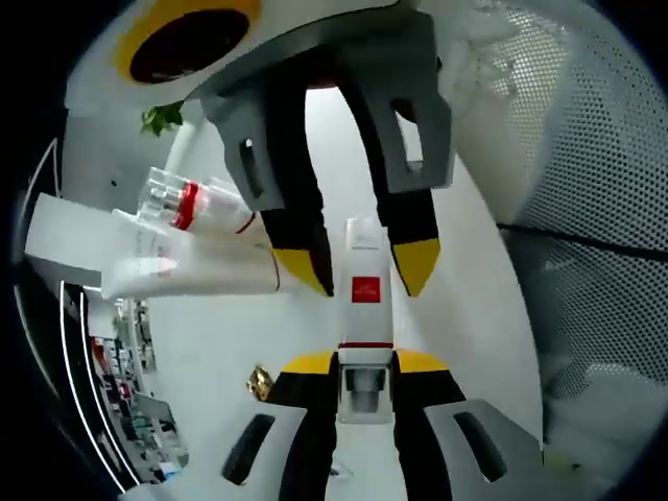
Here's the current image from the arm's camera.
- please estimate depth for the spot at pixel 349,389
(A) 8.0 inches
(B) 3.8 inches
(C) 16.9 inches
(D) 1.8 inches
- (B)
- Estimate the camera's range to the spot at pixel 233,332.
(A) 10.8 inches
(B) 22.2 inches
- (A)
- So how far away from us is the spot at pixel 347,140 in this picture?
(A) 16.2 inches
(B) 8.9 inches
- (B)
